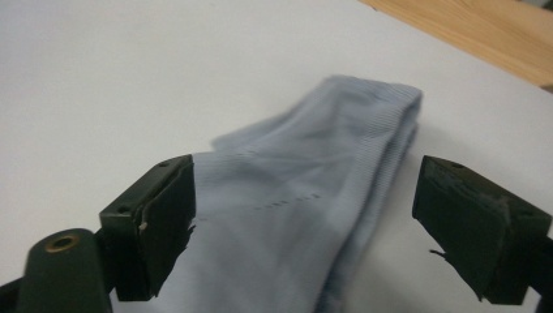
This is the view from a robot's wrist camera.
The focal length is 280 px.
Q: Pick the nearer of the spot at pixel (476, 52) and the spot at pixel (406, 256).
A: The spot at pixel (406, 256).
Q: is the spot at pixel (123, 127) behind the spot at pixel (467, 154) depth-wise
Yes or no?
A: Yes.
Q: How far into the scene is the spot at pixel (527, 25), counting from the camera?
A: Approx. 23.2 centimetres.
Q: Can you tell how far the spot at pixel (348, 249) is from the camera?
A: Approx. 15.2 centimetres.
Q: Range to the spot at pixel (355, 239)?
A: Approx. 15.5 centimetres.
Q: What is the distance between the spot at pixel (476, 52) and the spot at pixel (348, 249), measured point to point?
A: Approx. 19.7 centimetres.
